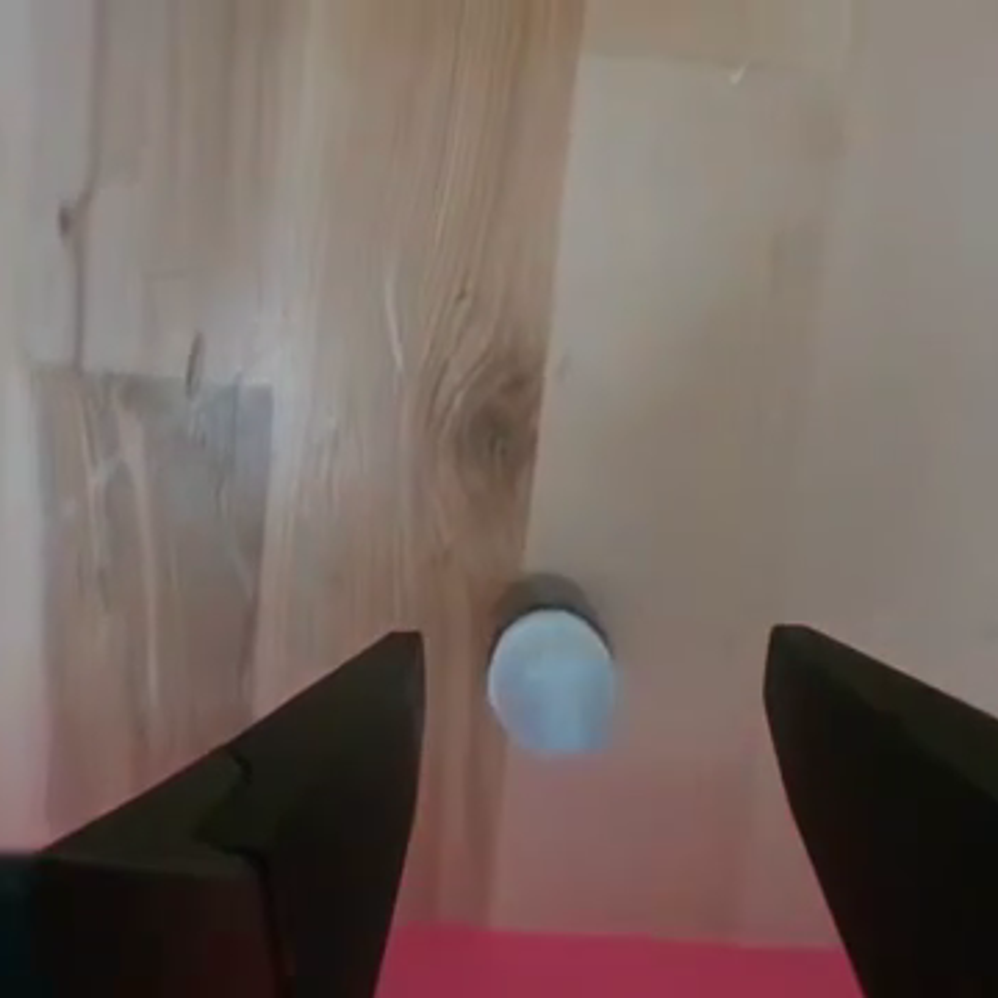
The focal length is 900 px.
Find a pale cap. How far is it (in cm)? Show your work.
Location: (547, 666)
Opposite edges: (551, 608), (551, 755)
Size in pixels = 755 − 608 = 147 px
Physical size ≈ 2.0 cm
Distance from the camera = focal length × physical size / size in pixels = 900 × 2.0 / 147 = 12.2 cm
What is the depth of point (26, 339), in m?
0.15
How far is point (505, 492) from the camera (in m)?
0.15
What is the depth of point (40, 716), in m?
0.15
